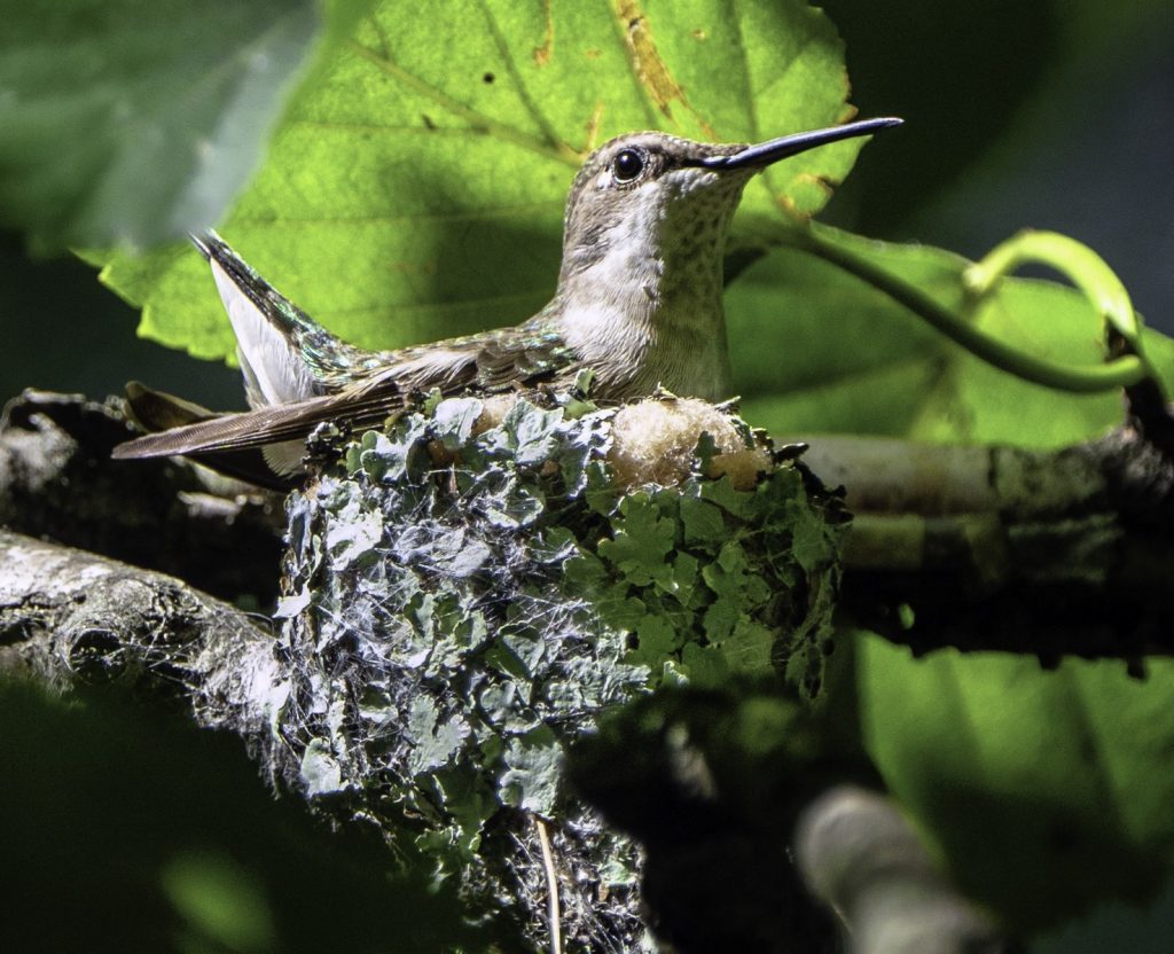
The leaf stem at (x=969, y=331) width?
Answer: About 0.2 centimetres across.
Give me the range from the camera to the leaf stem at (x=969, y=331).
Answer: Roughly 15.8 centimetres.
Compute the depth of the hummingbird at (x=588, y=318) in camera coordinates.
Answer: Depth: 16.8 centimetres.
